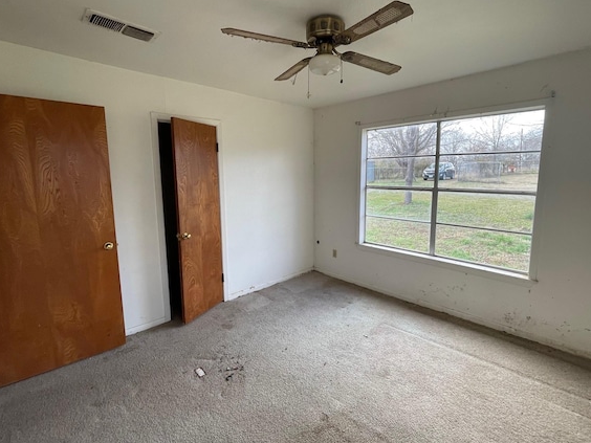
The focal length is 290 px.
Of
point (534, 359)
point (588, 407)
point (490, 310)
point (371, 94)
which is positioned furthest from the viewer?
point (371, 94)

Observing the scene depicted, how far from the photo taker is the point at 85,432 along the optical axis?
5.84ft

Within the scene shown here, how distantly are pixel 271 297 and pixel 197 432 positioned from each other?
1.85 metres

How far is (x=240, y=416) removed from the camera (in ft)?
6.09

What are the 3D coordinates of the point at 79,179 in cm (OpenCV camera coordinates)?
(-169, -33, 231)

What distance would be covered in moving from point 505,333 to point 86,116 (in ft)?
13.4

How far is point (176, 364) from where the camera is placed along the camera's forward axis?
2366 millimetres

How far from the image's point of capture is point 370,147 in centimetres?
367

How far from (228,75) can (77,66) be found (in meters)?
1.19

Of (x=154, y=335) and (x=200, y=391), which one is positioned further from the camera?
(x=154, y=335)

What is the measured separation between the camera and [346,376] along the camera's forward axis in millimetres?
2185

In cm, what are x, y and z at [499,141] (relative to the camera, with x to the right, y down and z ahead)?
(193, -76, 266)

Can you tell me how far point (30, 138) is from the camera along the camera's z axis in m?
2.10

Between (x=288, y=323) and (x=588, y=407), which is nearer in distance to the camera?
(x=588, y=407)

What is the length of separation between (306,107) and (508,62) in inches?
93.0

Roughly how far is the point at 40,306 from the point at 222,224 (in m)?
1.67

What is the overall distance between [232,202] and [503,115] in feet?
9.55

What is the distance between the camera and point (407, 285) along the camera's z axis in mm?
3395

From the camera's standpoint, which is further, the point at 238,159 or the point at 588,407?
the point at 238,159

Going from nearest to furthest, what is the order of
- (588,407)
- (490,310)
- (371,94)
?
(588,407) < (490,310) < (371,94)

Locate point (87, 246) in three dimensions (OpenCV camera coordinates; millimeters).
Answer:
(-1682, 200, 2404)

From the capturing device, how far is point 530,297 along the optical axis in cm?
255

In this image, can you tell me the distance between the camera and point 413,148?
3260 millimetres
